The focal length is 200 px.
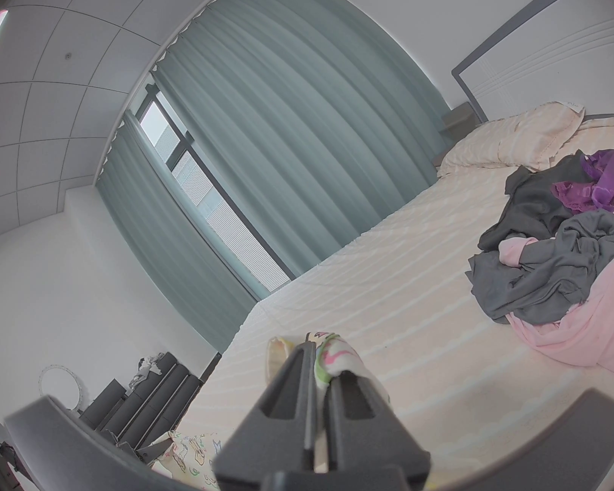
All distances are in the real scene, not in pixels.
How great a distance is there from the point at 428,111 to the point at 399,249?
1.21 meters

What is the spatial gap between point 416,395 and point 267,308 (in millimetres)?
1016

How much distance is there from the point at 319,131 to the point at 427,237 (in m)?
1.05

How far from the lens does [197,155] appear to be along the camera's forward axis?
1.54 meters

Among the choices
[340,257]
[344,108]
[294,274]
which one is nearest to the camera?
[340,257]

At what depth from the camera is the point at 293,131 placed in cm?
126.5

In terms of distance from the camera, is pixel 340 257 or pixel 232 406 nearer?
pixel 232 406

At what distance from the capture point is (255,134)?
1319 millimetres

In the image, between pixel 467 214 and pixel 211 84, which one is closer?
pixel 467 214

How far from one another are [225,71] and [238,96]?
28.0 centimetres

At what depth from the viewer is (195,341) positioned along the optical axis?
2.10 m

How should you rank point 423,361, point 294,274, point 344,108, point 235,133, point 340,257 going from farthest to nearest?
1. point 294,274
2. point 235,133
3. point 344,108
4. point 340,257
5. point 423,361

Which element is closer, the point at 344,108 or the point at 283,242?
the point at 344,108

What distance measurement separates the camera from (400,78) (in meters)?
1.04

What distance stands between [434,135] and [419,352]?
4.943 feet

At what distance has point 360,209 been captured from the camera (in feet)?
4.45

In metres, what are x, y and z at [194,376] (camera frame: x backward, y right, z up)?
(-1.808, -1.284, -1.491)

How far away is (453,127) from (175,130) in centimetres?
232.4

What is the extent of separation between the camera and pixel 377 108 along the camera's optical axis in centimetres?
112.8

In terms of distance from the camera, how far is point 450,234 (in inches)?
19.55

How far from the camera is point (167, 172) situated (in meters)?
1.58

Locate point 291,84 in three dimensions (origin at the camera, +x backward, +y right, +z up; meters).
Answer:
(-1.149, -0.119, 1.141)

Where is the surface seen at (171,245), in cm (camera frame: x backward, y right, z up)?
(-181.6, -142.1, -0.4)
